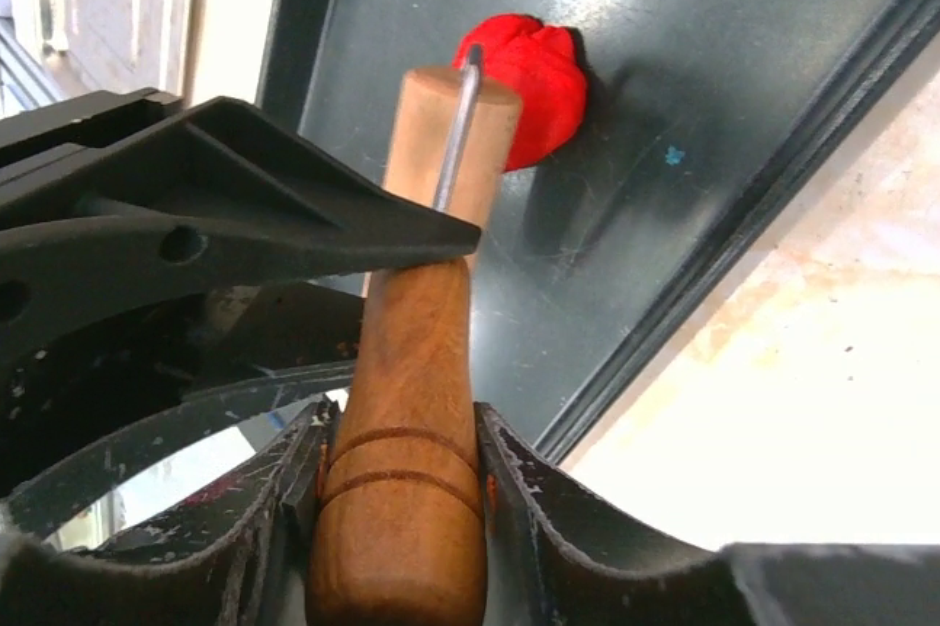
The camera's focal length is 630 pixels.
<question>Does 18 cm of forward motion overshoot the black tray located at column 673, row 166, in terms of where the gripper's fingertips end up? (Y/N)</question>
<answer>Y.</answer>
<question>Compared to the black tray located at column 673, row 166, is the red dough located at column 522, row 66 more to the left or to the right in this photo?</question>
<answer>Left.</answer>
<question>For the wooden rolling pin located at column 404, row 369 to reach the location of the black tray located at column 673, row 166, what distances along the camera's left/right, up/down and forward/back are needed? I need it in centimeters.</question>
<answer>Right: 9.1 cm, up: 6.5 cm and forward: 8.4 cm.</answer>
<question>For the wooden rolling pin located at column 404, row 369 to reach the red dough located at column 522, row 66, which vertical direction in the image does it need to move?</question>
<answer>Up.</answer>
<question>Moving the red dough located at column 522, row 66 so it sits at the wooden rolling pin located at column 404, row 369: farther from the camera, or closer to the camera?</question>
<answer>Closer.</answer>
